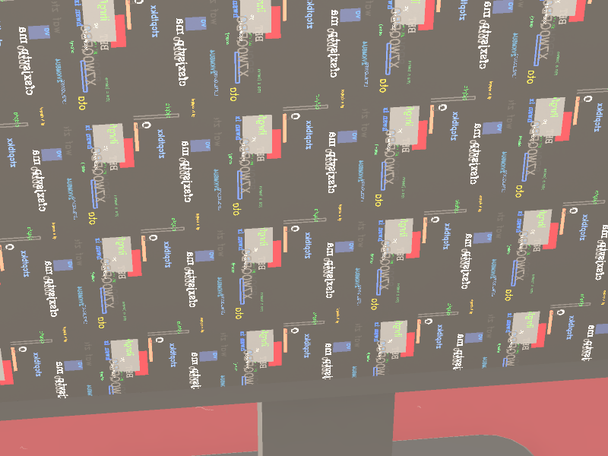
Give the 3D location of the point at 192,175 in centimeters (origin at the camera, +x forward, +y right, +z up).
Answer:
(69.3, -4.0, 1.9)

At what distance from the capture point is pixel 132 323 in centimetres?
73.7

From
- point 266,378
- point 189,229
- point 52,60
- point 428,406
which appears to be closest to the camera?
point 52,60

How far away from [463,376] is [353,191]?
112 mm

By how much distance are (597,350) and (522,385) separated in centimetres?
19.8

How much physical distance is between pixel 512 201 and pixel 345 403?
128mm

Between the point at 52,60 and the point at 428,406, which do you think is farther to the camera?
the point at 428,406

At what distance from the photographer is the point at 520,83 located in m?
0.681

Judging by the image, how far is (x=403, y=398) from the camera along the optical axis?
962 millimetres

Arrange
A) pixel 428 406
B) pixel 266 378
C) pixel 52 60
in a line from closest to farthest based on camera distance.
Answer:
pixel 52 60
pixel 266 378
pixel 428 406

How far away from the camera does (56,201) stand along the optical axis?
2.276ft

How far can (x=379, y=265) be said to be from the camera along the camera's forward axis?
28.78 inches

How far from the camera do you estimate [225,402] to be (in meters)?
0.772

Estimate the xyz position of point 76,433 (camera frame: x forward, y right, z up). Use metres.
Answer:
(0.942, -0.111, -0.101)

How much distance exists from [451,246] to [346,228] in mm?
42

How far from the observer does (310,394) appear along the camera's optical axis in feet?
2.539

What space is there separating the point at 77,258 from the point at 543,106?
0.590ft

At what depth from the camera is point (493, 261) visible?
2.413ft

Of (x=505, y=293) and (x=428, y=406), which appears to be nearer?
(x=505, y=293)

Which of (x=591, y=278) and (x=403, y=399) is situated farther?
(x=403, y=399)

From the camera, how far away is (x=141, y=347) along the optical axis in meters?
0.746

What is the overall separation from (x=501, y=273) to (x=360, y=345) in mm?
64

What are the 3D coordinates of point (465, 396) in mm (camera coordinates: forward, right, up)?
(963, 81, -84)
